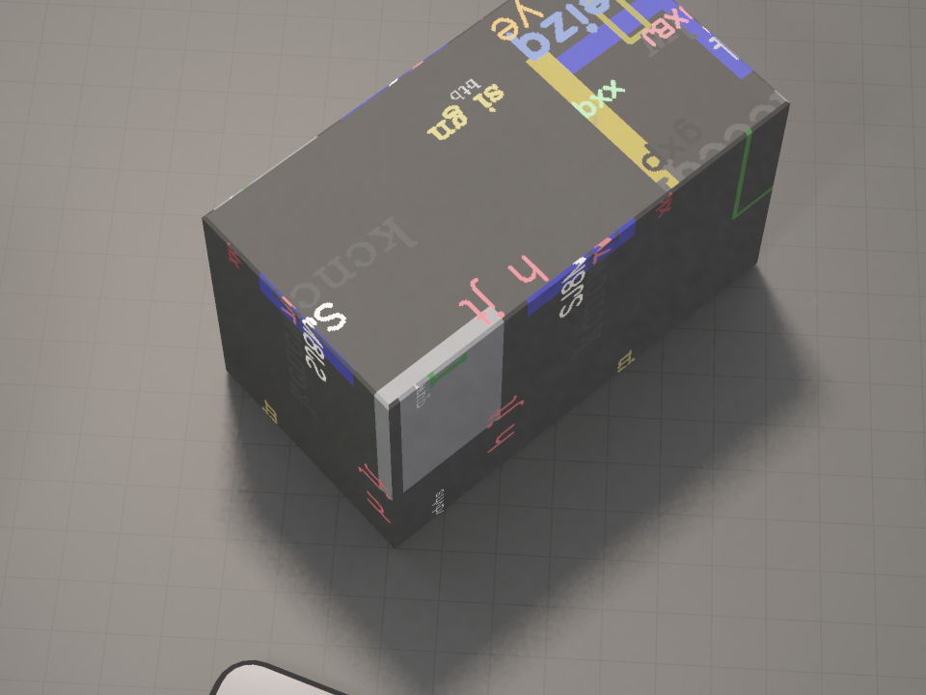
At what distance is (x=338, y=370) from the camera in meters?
0.572

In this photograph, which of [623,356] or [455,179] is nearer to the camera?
[455,179]

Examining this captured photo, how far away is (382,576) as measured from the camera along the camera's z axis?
0.622 meters

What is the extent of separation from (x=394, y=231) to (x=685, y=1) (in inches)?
6.42

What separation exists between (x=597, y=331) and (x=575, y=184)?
1.78 inches

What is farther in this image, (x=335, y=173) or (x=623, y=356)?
(x=623, y=356)

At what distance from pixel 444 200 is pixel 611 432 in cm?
8.9

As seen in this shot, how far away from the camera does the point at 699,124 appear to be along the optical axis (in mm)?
597

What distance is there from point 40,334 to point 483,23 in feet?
0.469

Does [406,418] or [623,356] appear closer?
[406,418]

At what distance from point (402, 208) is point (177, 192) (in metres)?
0.110

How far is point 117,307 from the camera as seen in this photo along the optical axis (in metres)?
0.659

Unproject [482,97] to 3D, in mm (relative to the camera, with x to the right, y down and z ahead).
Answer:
(5, -59, 600)

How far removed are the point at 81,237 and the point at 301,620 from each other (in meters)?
0.125

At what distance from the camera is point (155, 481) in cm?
63.4

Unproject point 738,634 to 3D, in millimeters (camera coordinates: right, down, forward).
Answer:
(67, 70, 615)

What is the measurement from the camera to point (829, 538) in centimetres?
62.8

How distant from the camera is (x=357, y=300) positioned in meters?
0.573

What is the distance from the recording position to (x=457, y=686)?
1.995 ft

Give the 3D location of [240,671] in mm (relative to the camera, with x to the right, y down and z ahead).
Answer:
(-52, 76, 597)

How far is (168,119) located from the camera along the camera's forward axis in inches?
27.05
